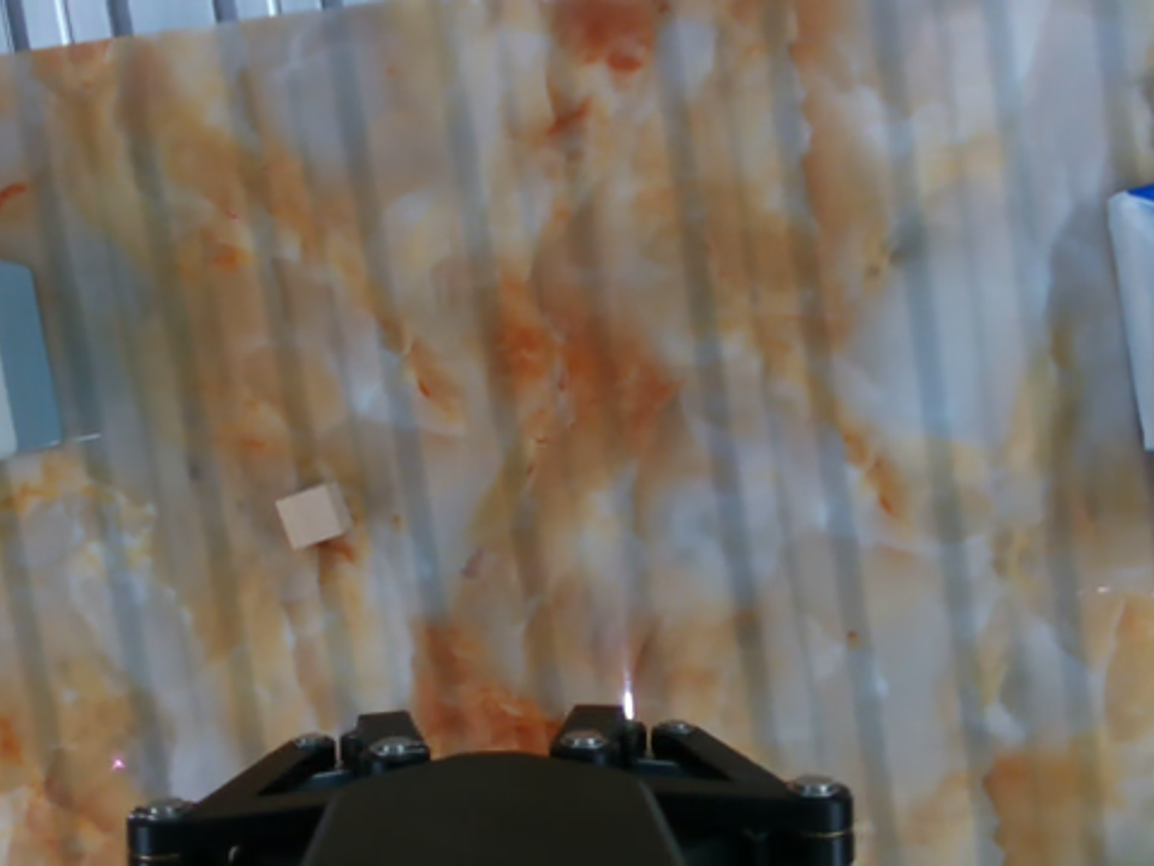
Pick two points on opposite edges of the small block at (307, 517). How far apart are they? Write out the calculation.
Actual size ≈ 2.4 cm
Endpoints: (283, 527), (344, 504)
Size in the image = sqrt((344 - 283)^2 + (527 - 504)^2) = 65 px
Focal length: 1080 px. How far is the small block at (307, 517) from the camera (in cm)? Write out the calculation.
Depth = focal length * actual size / size in the image = 1080 * 2.4 / 65 = 39.9 cm
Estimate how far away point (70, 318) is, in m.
0.421
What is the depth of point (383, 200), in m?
0.413
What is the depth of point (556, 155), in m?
0.409
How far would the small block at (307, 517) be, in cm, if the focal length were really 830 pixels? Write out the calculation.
Depth = focal length * actual size / size in the image = 830 * 2.4 / 65 = 30.6 cm
